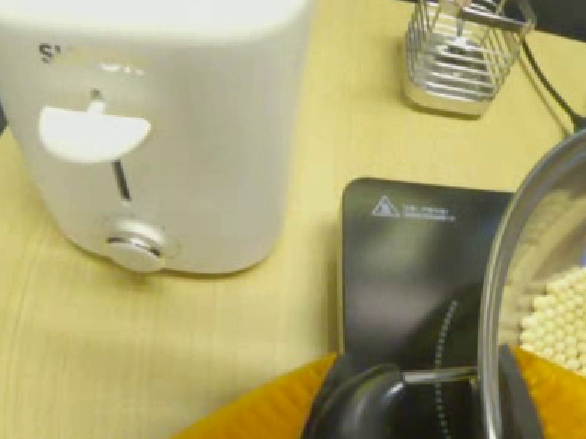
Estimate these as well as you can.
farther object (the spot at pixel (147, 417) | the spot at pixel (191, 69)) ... The spot at pixel (147, 417)
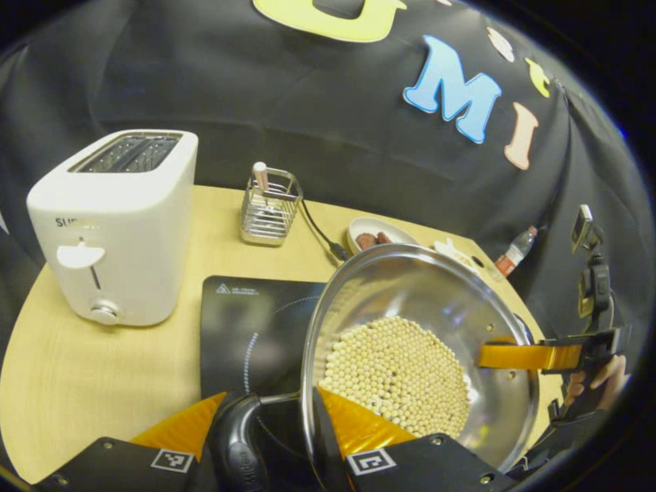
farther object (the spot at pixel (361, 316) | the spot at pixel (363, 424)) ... The spot at pixel (361, 316)
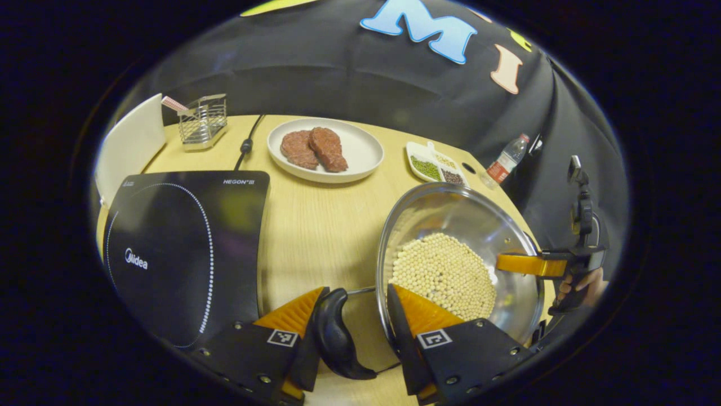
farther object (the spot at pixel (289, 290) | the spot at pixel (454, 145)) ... The spot at pixel (454, 145)
